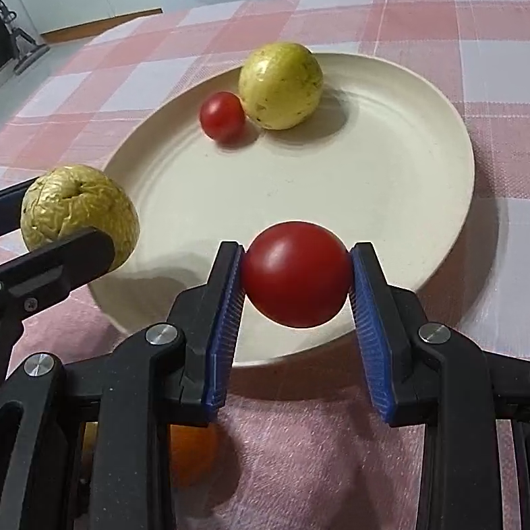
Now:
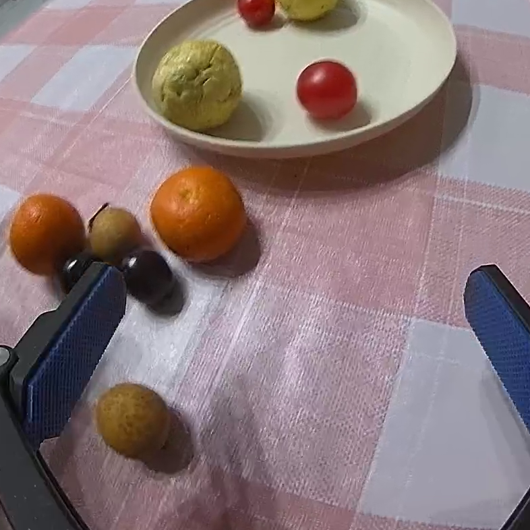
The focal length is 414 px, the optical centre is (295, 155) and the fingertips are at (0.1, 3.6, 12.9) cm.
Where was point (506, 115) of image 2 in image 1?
out of view
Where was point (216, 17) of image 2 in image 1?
[179, 133]
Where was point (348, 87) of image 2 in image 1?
[328, 259]
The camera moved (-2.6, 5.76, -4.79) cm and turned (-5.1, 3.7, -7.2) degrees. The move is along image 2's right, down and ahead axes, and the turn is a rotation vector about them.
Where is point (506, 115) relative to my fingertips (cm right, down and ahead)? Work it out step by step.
Same point in image 1: out of view, so can't triangulate
Depth by eye: about 20.9 cm
Right of the camera: about 11.8 cm
Down from the camera: about -2.2 cm
From the fingertips = (right, down, depth) - fingertips = (11.8, -2.2, 20.9) - (0.1, 3.6, 12.9) = (11.7, -5.8, 8.0) cm
Is that point where the fingertips would close? no
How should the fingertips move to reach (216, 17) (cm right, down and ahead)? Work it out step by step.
Same point in image 1: (179, 133)
Lens distortion: too large to triangulate
Depth by eye: about 29.7 cm
Right of the camera: about -6.0 cm
Down from the camera: about -10.5 cm
From the fingertips = (right, down, depth) - fingertips = (-6.0, -10.5, 29.7) - (0.1, 3.6, 12.9) = (-6.1, -14.1, 16.8) cm
Is that point where the fingertips would close? no
